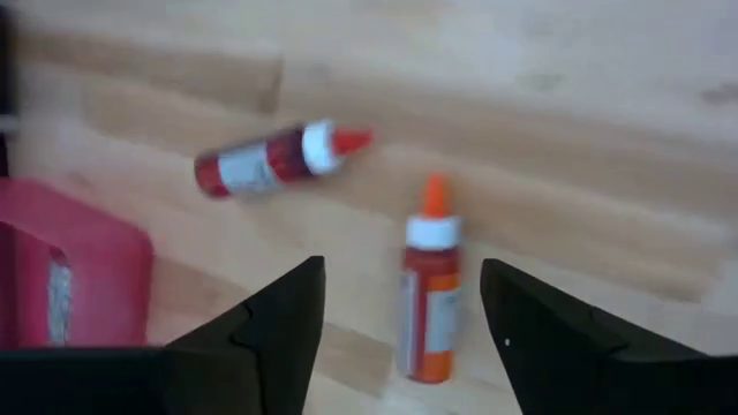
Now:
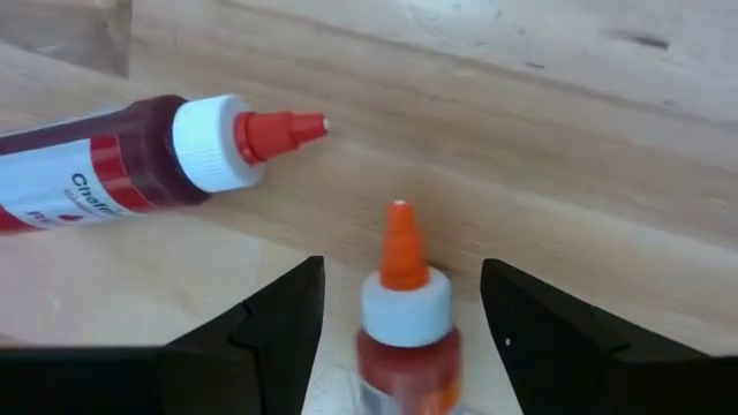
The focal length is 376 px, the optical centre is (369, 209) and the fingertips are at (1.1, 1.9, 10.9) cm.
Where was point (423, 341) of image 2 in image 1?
[436, 244]
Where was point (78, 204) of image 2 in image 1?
[256, 179]
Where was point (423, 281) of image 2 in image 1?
[446, 214]
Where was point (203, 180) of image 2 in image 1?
[314, 167]
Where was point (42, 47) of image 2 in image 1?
[233, 106]
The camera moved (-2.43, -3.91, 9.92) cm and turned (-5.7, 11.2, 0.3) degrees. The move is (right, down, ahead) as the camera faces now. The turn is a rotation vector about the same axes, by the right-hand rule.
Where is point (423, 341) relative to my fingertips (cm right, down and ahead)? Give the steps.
In image 1: (436, 244)
Lens distortion: small
With the camera's turn undone = (436, 244) rotated by (5.7, -11.2, -0.3) degrees = (362, 206)
Disparity in y = 206 − 341 = -135 px
Pixels from centre = 206 − 209 = -3 px
Depth = (focal length × move down − pixels from centre × move ahead) / disparity = (376 × (-3.91) − (-3) × 9.92) / (-135) = (-1470.16 − (-29.76)) / (-135) = -1440.4 / (-135) = 10.7 cm
Right of the camera = (x − centre x) × depth / focal length = (423 − 369) × 10.7 / 376 = 1.5 cm
Down from the camera = (y − centre y) × depth / focal length = (341 − 209) × 10.7 / 376 = 3.8 cm
Offset = (right, down, depth) − fingertips = (1.5, 3.8, 10.7) − (1.1, 1.9, 10.9) = (0.4, 1.9, -0.2) cm
Between the fingers? maybe
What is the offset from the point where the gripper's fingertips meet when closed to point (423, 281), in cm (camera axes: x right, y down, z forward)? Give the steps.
In image 1: (446, 214)
Lens distortion: small
With the camera's turn undone = (446, 214) rotated by (5.7, -11.2, -0.3) degrees = (371, 176)
Disparity in y = 176 − 281 = -105 px
Pixels from centre = 176 − 209 = -33 px
Depth = (focal length × move down − pixels from centre × move ahead) / disparity = (376 × (-3.91) − (-33) × 9.92) / (-105) = (-1470.16 − (-327.36)) / (-105) = -1142.8 / (-105) = 10.9 cm
Right of the camera = (x − centre x) × depth / focal length = (423 − 369) × 10.9 / 376 = 1.6 cm
Down from the camera = (y − centre y) × depth / focal length = (281 − 209) × 10.9 / 376 = 2.1 cm
Offset = (right, down, depth) − fingertips = (1.6, 2.1, 10.9) − (1.1, 1.9, 10.9) = (0.5, 0.2, 0.0) cm
Between the fingers? yes
